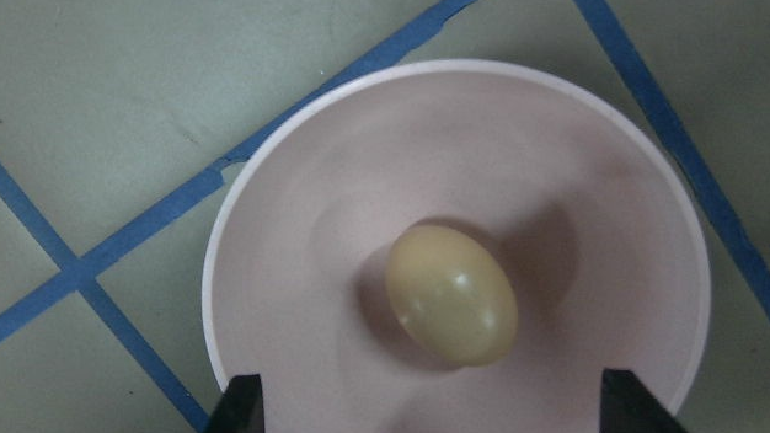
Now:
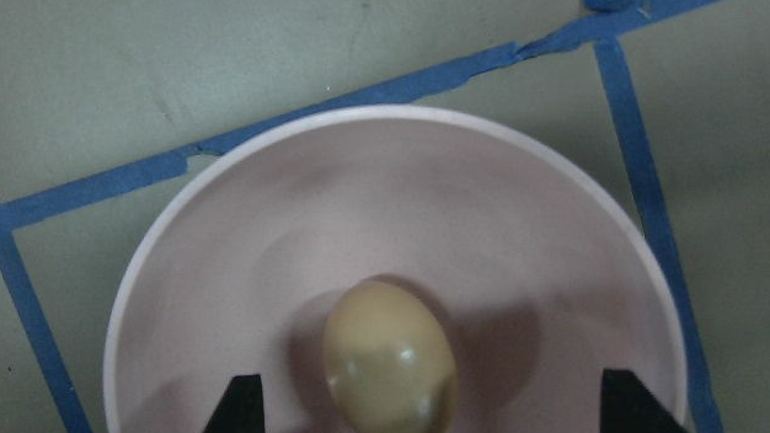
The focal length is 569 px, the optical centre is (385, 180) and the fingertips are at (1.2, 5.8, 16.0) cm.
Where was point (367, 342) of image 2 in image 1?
[423, 280]
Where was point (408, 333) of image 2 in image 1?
[457, 262]
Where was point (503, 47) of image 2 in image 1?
out of view
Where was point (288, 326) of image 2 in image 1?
[353, 288]
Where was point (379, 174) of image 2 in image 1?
[388, 133]
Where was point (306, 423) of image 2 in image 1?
[393, 363]
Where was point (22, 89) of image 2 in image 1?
[64, 155]
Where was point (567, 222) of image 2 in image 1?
[561, 124]
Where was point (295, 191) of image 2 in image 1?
[321, 171]
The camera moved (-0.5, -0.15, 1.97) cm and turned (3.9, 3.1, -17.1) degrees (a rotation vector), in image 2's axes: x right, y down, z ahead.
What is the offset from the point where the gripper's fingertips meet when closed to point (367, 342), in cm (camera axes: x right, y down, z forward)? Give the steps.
Same point in image 1: (423, 280)
Lens distortion: small
Corrected for the turn = (423, 280) rotated by (-3.9, -3.1, 17.1) degrees = (356, 322)
Disparity in y = 322 - 342 = -20 px
Pixels from centre = 322 - 180 = 142 px
Depth = (focal length · move down - pixels from centre · move ahead) / disparity = (569 · (-0.15) - 142 · 1.97) / (-20) = (-85.35 - 279.74) / (-20) = -365.09 / (-20) = 18.3 cm
Right of the camera = (x - centre x) · depth / focal length = (367 - 385) · 18.3 / 569 = -0.6 cm
Down from the camera = (y - centre y) · depth / focal length = (342 - 180) · 18.3 / 569 = 5.2 cm
Offset = (right, down, depth) - fingertips = (-0.6, 5.2, 18.3) - (1.2, 5.8, 16.0) = (-1.8, -0.6, 2.3) cm
Between the fingers? no
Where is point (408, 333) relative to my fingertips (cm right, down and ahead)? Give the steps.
Same point in image 1: (457, 262)
Lens distortion: small
Corrected for the turn = (457, 262) rotated by (-3.9, -3.1, 17.1) degrees = (394, 314)
Disparity in y = 314 - 333 = -19 px
Pixels from centre = 314 - 180 = 134 px
Depth = (focal length · move down - pixels from centre · move ahead) / disparity = (569 · (-0.15) - 134 · 1.97) / (-19) = (-85.35 - 263.98) / (-19) = -349.33 / (-19) = 18.4 cm
Right of the camera = (x - centre x) · depth / focal length = (408 - 385) · 18.4 / 569 = 0.7 cm
Down from the camera = (y - centre y) · depth / focal length = (333 - 180) · 18.4 / 569 = 4.9 cm
Offset = (right, down, depth) - fingertips = (0.7, 4.9, 18.4) - (1.2, 5.8, 16.0) = (-0.5, -0.9, 2.4) cm
Between the fingers? no
